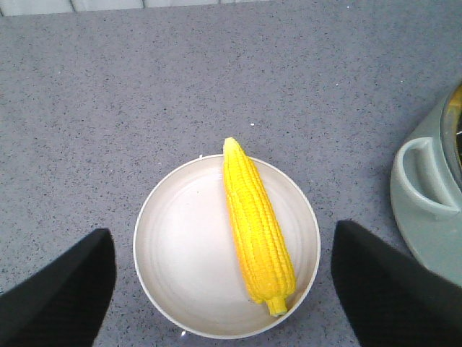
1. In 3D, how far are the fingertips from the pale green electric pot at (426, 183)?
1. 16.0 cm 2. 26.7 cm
2. 26.7 cm
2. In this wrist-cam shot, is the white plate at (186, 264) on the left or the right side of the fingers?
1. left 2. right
1. left
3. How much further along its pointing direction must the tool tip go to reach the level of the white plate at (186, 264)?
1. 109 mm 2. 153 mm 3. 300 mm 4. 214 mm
4. 214 mm
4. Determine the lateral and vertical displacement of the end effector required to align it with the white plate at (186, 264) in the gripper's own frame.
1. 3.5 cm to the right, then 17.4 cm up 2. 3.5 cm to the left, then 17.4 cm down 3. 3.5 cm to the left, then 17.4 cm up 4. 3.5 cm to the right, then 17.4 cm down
2. 3.5 cm to the left, then 17.4 cm down
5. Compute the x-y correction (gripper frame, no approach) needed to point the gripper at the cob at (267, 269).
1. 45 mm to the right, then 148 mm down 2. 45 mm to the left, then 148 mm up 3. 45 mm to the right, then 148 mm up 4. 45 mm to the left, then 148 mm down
1. 45 mm to the right, then 148 mm down
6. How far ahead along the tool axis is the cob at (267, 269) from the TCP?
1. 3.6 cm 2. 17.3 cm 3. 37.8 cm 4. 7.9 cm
2. 17.3 cm
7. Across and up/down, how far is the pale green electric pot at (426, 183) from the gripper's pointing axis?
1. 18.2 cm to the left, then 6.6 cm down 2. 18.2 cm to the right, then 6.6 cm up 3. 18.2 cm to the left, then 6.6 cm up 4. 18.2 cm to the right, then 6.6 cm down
4. 18.2 cm to the right, then 6.6 cm down
